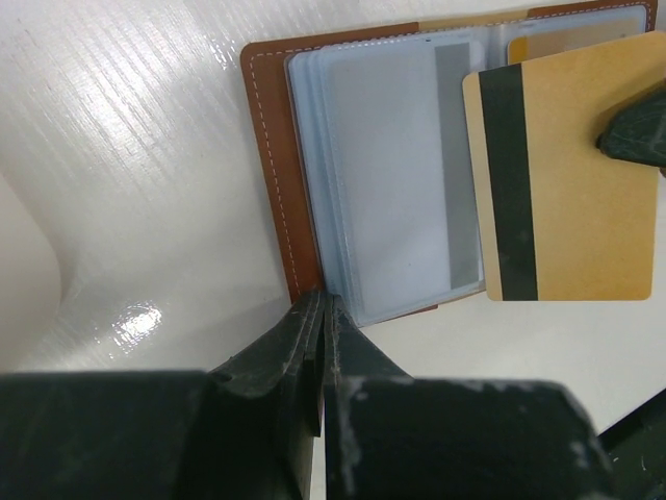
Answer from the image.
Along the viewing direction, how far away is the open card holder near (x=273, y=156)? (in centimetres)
About 12.6 cm
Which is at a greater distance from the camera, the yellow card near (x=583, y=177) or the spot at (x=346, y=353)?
The yellow card near (x=583, y=177)
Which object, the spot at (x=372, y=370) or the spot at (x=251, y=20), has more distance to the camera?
The spot at (x=251, y=20)
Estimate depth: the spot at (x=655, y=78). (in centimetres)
About 11.1 cm
